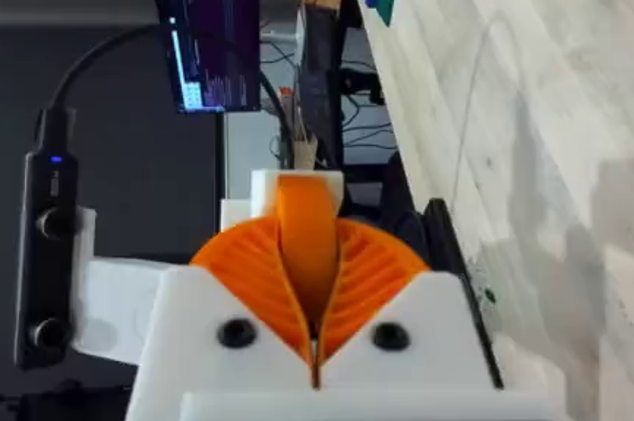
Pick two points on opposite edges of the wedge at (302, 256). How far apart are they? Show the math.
Actual span ~ 1.8 cm
Opposite edges: (283, 259), (338, 252)
Span in pixels = sqrt((338 - 283)**2 + (259 - 252)**2) = 55 px
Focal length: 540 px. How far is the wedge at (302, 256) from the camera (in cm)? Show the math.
Depth = focal length * actual span / span in pixels = 540 * 1.8 / 55 = 17.7 cm
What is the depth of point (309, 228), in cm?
17.5
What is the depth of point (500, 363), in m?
0.39
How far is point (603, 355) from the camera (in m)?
0.28
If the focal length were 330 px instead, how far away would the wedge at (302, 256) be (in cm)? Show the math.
Depth = focal length * actual span / span in pixels = 330 * 1.8 / 55 = 10.8 cm
